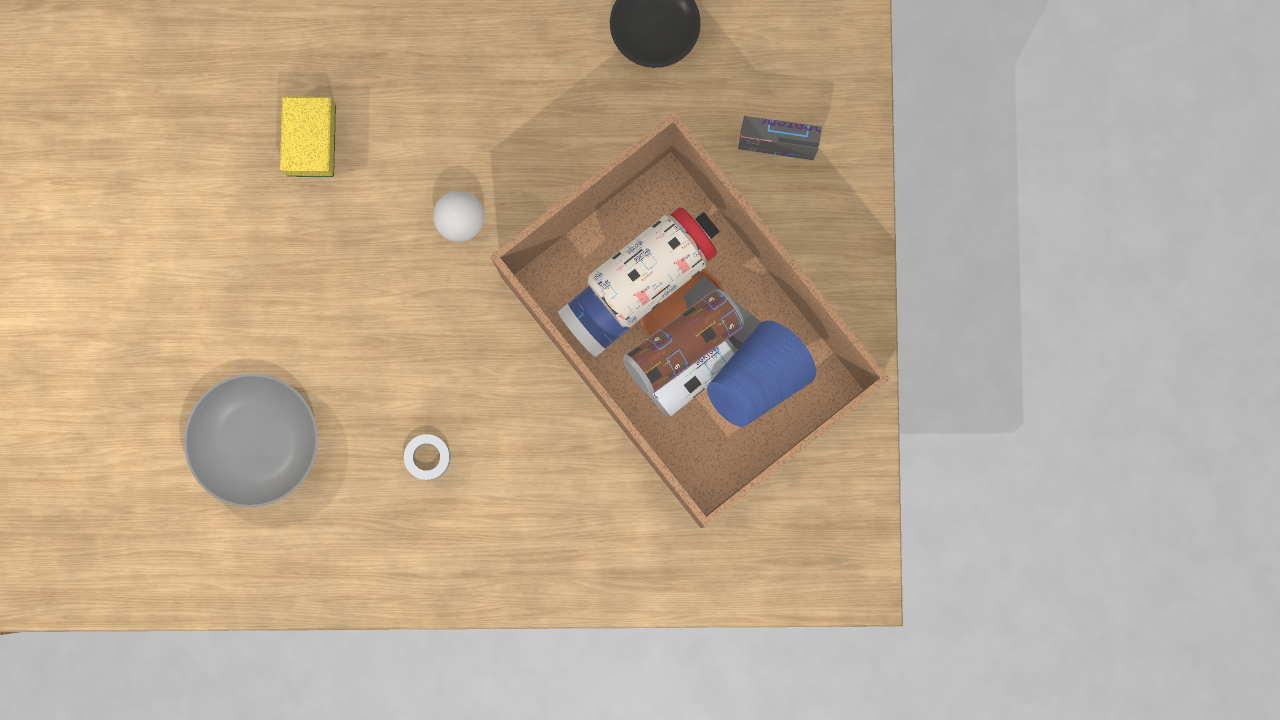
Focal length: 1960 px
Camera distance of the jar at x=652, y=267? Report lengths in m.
Approximately 2.15 m.
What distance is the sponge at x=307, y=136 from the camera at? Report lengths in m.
Approximately 2.30 m.
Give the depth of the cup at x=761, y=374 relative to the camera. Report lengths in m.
Approximately 2.15 m.
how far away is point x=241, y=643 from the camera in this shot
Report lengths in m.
Approximately 3.08 m.
